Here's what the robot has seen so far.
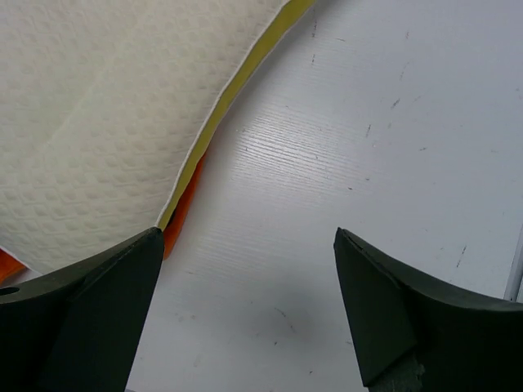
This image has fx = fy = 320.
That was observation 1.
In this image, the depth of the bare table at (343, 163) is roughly 0.365 metres.
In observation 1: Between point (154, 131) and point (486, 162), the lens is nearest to point (154, 131).
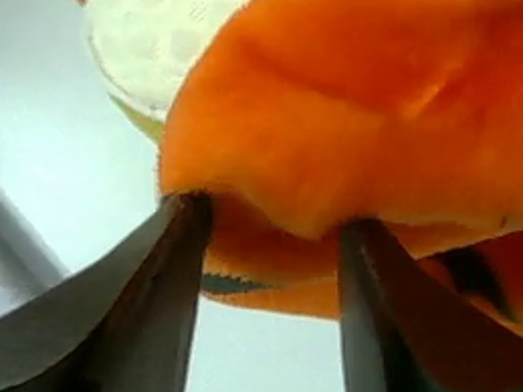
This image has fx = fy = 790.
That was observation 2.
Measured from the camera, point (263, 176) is 0.136 metres away.
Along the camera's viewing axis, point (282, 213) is 0.138 metres out.
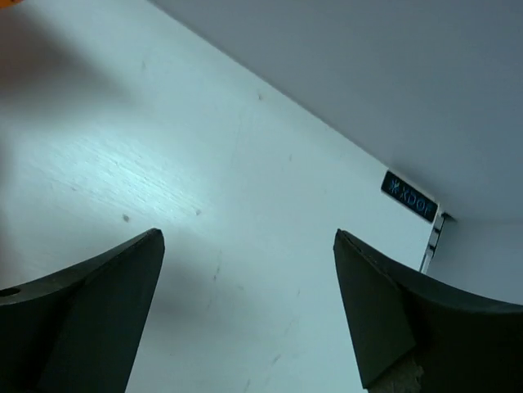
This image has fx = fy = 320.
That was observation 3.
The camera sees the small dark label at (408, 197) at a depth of 0.474 metres.
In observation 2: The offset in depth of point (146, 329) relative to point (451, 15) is -0.023 metres.
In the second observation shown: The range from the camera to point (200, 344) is 0.403 metres.
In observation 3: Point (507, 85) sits 0.256 metres from the camera.
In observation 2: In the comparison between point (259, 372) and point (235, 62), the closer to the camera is point (235, 62).
